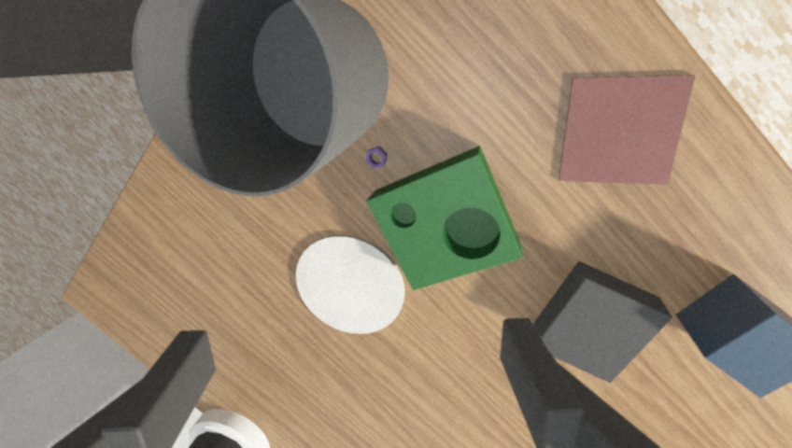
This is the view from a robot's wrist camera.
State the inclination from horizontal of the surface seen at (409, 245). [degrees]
0

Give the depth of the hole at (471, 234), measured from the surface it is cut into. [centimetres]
1.7

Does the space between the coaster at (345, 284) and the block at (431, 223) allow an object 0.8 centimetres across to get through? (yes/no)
Yes.

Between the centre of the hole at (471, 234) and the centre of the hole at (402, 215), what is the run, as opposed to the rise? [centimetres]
4.6

